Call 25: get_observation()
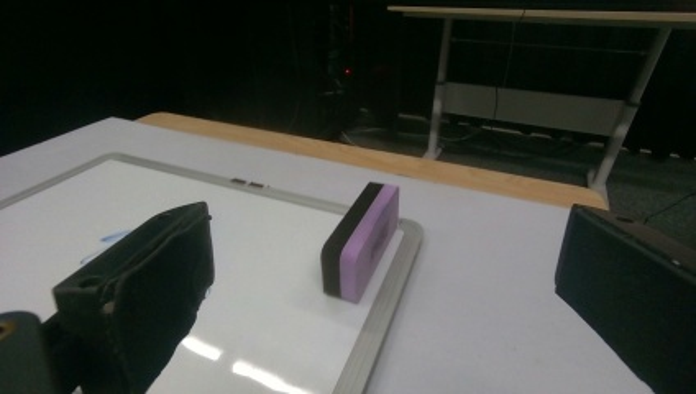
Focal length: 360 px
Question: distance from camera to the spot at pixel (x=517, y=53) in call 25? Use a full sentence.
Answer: Along the camera's viewing axis, the spot at pixel (x=517, y=53) in call 25 is 157.6 cm out.

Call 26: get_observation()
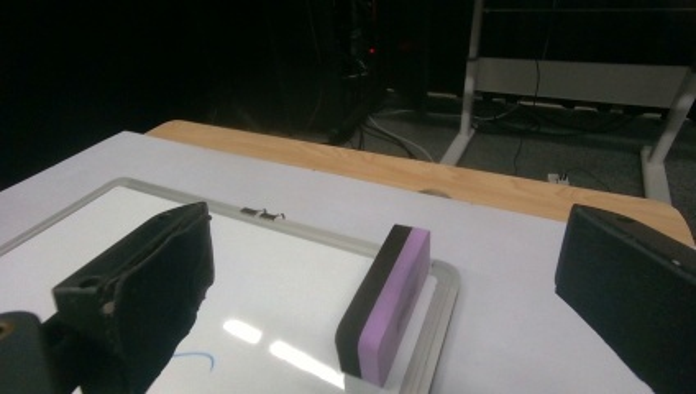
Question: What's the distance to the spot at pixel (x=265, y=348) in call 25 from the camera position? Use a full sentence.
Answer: Looking through the camera, the spot at pixel (x=265, y=348) in call 25 is about 24.5 cm away.

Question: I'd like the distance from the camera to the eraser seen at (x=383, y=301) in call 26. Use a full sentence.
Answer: In camera coordinates, the eraser seen at (x=383, y=301) in call 26 has a depth of 22.3 cm.

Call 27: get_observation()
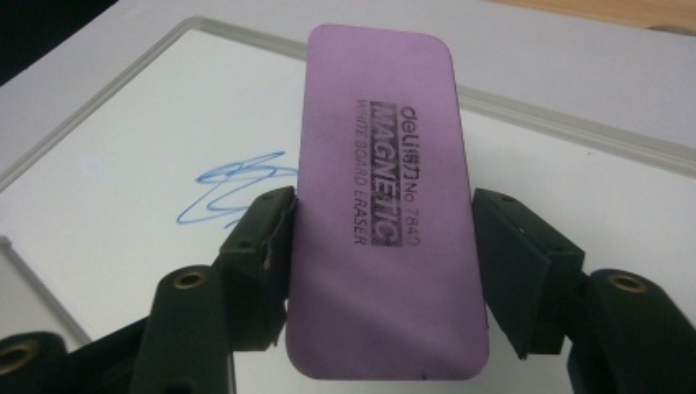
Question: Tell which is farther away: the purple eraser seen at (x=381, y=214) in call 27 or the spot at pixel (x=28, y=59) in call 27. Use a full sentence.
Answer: As for the purple eraser seen at (x=381, y=214) in call 27 and the spot at pixel (x=28, y=59) in call 27, the farther away is the spot at pixel (x=28, y=59) in call 27.

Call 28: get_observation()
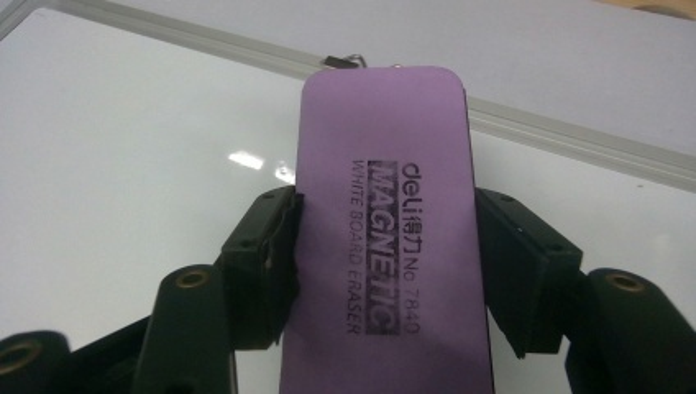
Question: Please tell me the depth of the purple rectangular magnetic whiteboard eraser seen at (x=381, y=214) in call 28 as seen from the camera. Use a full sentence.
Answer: The estimated depth of the purple rectangular magnetic whiteboard eraser seen at (x=381, y=214) in call 28 from the camera is 8.5 cm.

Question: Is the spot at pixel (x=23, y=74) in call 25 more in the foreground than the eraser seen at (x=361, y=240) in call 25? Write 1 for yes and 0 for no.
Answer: 0

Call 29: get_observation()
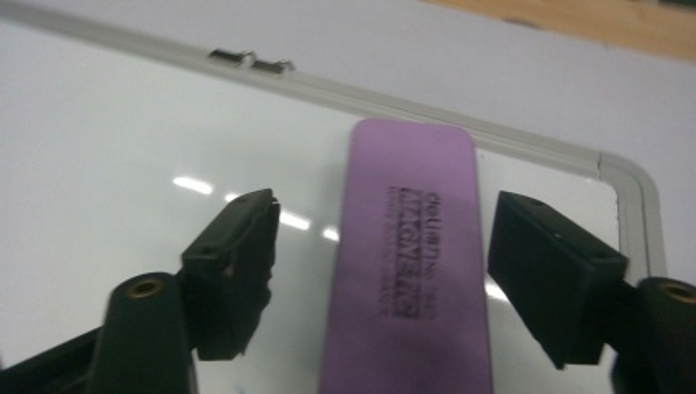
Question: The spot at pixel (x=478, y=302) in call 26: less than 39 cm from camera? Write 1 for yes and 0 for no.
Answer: 1

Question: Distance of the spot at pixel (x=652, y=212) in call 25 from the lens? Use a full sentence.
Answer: The camera sees the spot at pixel (x=652, y=212) in call 25 at a depth of 151.9 cm.

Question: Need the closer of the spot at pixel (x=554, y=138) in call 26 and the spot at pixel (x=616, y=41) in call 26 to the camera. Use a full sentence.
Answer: Measured from the camera, the closer of the spot at pixel (x=554, y=138) in call 26 and the spot at pixel (x=616, y=41) in call 26 is the spot at pixel (x=616, y=41) in call 26.

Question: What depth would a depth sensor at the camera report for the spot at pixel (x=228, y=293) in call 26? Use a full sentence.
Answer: From the lens, the spot at pixel (x=228, y=293) in call 26 is about 30.2 cm away.

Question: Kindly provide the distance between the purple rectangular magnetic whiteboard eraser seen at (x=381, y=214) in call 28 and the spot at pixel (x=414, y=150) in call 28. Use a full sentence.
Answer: A string stretched from the purple rectangular magnetic whiteboard eraser seen at (x=381, y=214) in call 28 to the spot at pixel (x=414, y=150) in call 28 would measure 1.9 cm.

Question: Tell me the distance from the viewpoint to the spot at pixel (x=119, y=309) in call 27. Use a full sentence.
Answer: The spot at pixel (x=119, y=309) in call 27 appears at a camera distance of 20.4 cm.

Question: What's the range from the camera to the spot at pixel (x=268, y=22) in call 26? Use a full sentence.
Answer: The estimated depth of the spot at pixel (x=268, y=22) in call 26 from the camera is 151.7 cm.

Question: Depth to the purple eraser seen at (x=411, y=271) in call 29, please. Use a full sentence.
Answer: The purple eraser seen at (x=411, y=271) in call 29 appears at a camera distance of 12.1 cm.

